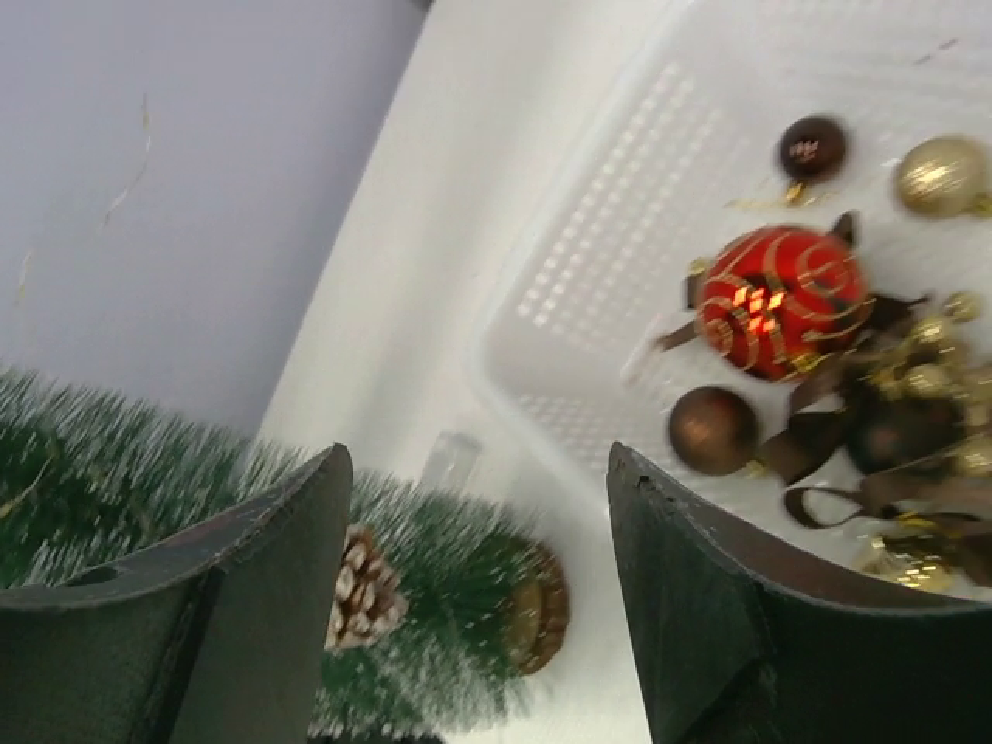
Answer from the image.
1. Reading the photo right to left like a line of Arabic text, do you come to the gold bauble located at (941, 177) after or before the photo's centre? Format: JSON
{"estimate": "before"}
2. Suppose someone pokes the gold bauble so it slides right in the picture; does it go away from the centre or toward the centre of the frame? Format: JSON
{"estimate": "away from the centre"}
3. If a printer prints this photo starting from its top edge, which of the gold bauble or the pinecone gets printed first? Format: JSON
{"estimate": "the gold bauble"}
